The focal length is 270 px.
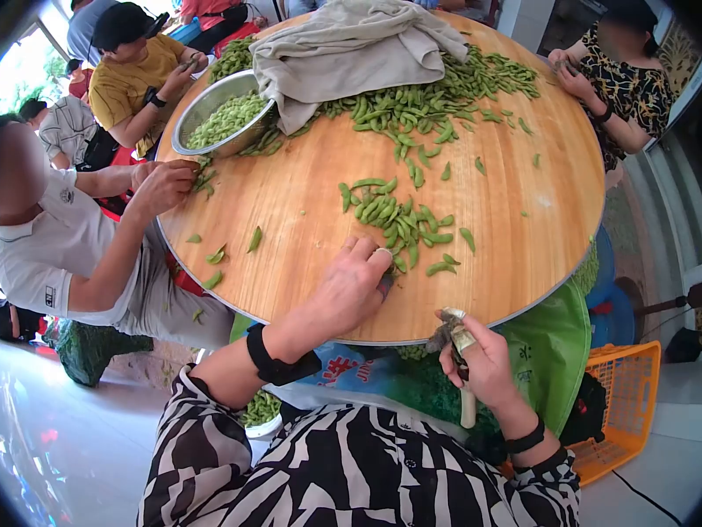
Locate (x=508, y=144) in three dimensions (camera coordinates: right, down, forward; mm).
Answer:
(300, -231, 416)

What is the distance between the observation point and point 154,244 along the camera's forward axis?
0.693m

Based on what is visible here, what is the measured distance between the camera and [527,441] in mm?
224

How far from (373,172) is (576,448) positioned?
2.501ft

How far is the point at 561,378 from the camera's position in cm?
32.7

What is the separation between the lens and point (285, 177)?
438 mm

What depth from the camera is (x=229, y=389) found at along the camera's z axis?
0.860 ft

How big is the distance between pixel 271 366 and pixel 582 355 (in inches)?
19.50

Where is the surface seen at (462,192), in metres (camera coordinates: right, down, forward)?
(0.179, -0.115, 0.396)

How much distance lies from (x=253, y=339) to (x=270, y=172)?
0.975ft

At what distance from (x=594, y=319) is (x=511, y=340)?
2.863 ft

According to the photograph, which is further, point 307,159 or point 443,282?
point 307,159

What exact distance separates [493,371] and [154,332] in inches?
31.23

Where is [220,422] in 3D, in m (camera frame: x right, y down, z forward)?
(-0.148, 0.177, 0.239)

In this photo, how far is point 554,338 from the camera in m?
0.370

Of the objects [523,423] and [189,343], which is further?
[189,343]

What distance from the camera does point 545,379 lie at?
361mm

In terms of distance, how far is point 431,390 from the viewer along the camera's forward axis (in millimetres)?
384

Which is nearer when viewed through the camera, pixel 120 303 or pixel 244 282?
pixel 244 282

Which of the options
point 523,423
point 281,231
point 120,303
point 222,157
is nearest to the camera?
point 523,423

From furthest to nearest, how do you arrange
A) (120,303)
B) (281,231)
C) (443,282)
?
1. (120,303)
2. (281,231)
3. (443,282)

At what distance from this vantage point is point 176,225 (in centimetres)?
44.4

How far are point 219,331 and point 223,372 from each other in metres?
0.400
